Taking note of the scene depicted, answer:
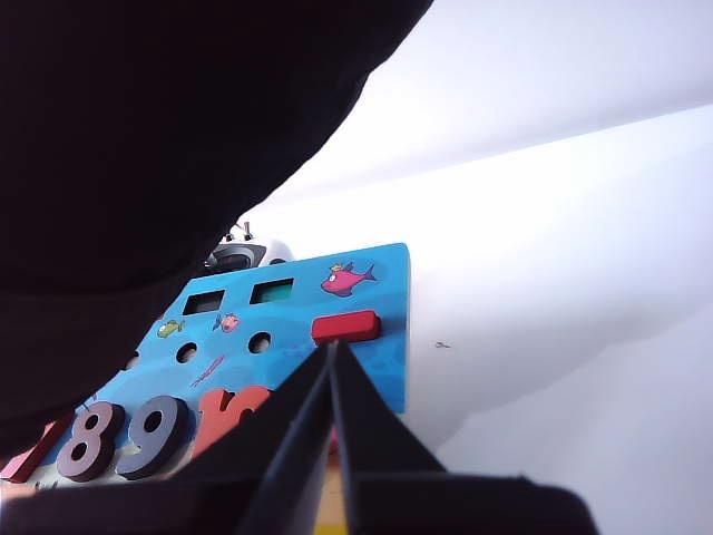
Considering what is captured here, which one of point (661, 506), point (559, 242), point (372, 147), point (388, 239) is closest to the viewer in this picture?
point (661, 506)

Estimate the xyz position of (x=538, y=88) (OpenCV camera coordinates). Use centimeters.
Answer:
(17.8, -17.9, 51.5)

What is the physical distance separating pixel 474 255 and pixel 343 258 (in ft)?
0.45

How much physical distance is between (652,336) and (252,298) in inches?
8.45

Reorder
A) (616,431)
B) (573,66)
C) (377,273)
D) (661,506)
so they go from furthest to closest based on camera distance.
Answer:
(573,66)
(377,273)
(616,431)
(661,506)

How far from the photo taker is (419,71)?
0.52 meters

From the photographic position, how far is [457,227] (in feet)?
1.41

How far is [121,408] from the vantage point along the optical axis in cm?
26.5

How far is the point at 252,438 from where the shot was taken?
0.07 metres

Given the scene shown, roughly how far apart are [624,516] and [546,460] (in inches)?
1.42

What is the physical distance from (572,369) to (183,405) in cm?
19.6

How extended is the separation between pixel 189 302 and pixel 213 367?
5.7cm

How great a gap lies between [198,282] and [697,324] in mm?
277

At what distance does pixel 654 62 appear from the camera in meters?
0.49

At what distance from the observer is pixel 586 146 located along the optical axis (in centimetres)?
49.2

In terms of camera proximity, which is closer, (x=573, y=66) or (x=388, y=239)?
(x=388, y=239)

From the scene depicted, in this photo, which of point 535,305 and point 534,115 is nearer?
point 535,305

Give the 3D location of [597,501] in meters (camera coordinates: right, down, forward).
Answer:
(0.092, 0.092, 0.199)

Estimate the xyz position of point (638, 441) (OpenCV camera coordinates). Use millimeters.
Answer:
(117, 74, 215)

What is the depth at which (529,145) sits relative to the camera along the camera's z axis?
54.3 cm

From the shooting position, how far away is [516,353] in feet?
0.92

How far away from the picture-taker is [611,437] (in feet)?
0.72

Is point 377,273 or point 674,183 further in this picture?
point 674,183
